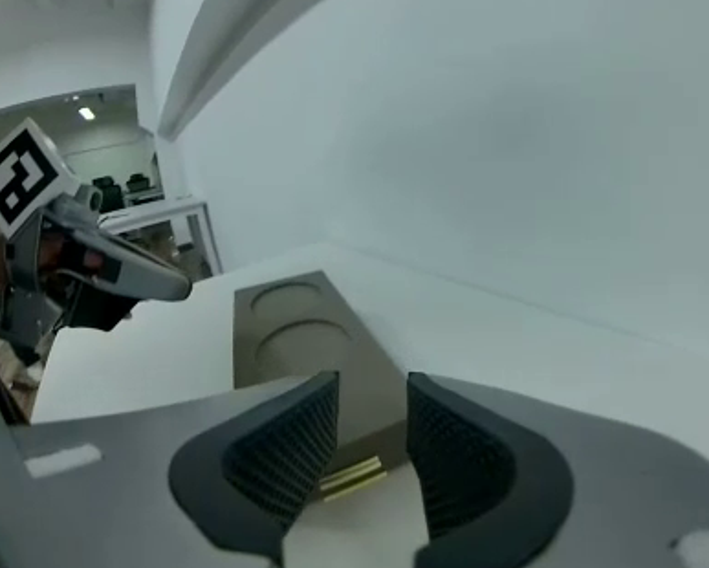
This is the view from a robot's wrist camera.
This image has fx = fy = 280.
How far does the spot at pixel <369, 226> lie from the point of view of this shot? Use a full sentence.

The scene depth at the spot at pixel <369, 226> is 569 millimeters.

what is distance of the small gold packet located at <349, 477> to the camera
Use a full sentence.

The z-distance from the camera to the small gold packet located at <349, 477> is 167 millimeters.

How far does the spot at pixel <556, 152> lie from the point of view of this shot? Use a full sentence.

Measured from the camera, the spot at pixel <556, 152> is 256 millimeters away.

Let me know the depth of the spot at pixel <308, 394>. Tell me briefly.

The spot at pixel <308, 394> sits 95 millimeters from the camera.

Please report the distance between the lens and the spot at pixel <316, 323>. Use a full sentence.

The camera is separated from the spot at pixel <316, 323> by 267 millimeters.

